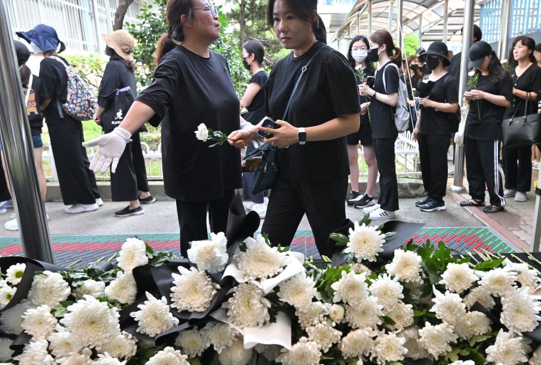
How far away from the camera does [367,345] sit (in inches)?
33.3

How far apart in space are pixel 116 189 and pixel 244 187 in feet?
4.56

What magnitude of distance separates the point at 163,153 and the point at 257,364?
143 cm

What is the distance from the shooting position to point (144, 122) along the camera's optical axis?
5.89 feet

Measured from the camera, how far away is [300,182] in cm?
185

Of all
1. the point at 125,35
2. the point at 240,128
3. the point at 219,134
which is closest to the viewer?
the point at 219,134

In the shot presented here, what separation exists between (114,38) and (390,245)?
3.83 metres

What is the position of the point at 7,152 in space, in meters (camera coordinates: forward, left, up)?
(1.20, 0.74, 0.08)

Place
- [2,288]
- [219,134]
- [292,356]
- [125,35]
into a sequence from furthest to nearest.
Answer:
[125,35], [219,134], [2,288], [292,356]

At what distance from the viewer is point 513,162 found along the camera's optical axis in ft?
15.9

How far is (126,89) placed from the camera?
4.22 m

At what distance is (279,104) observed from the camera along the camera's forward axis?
186 centimetres

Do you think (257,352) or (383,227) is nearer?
(257,352)

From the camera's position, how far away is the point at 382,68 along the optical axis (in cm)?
401

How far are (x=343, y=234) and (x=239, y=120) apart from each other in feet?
4.14

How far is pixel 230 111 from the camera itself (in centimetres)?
211

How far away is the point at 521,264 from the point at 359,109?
0.98 meters

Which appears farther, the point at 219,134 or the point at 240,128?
the point at 240,128

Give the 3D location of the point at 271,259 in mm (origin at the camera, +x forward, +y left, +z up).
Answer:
(878, -3, -161)

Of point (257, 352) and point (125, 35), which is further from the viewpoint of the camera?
point (125, 35)

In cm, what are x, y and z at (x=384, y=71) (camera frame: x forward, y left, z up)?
(397, -108, 104)

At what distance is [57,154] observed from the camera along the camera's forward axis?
4.47 meters

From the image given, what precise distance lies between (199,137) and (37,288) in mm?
778
